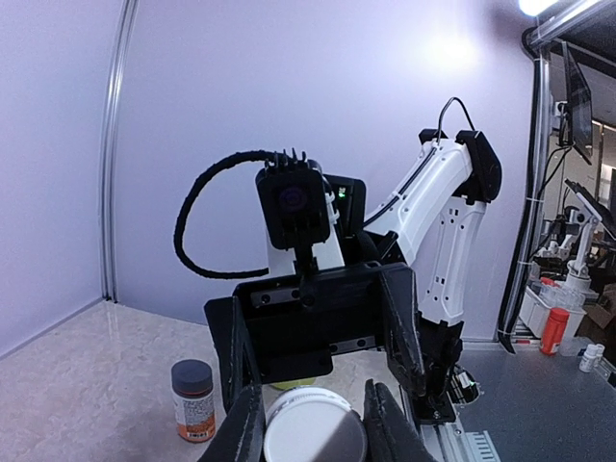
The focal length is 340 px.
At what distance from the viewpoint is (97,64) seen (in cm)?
64.1

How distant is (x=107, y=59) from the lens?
670 millimetres

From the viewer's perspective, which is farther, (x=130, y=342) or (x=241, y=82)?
(x=241, y=82)

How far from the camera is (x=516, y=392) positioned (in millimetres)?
512

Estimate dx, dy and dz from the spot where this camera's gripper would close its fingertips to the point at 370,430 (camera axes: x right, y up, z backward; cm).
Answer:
(1.5, -0.1, 1.7)

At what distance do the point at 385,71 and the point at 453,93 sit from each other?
0.16 m

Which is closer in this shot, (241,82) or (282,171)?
(282,171)

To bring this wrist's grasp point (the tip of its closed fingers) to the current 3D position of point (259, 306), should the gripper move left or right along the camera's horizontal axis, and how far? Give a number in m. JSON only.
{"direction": "left", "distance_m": 0.032}

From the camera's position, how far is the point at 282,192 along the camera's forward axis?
0.17 meters

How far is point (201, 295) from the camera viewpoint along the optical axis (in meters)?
0.80

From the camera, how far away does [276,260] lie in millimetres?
216

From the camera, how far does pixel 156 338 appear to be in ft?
2.05

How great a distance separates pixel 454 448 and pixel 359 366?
0.26m

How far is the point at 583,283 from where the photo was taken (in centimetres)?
100.4

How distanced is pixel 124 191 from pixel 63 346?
415 mm

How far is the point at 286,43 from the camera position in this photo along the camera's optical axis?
2.191 feet

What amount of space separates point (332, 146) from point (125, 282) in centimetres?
63.9

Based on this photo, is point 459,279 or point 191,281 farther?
point 191,281

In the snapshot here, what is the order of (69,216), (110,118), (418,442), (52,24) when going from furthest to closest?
(110,118) > (69,216) > (52,24) > (418,442)

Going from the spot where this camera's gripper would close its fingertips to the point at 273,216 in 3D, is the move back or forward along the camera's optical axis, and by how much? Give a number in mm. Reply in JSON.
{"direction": "forward", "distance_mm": 88}

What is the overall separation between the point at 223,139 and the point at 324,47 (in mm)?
300

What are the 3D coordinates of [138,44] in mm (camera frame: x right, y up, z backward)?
(-436, 475, -700)

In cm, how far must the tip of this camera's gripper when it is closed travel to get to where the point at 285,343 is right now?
11.4

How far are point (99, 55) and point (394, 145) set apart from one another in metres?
0.73

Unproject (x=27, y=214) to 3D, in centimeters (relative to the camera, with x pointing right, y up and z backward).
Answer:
(-55.8, 3.4, -51.2)

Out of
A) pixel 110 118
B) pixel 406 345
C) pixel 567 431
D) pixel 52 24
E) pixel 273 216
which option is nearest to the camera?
pixel 406 345

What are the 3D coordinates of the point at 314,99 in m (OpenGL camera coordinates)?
(0.010, 0.279, -0.686)
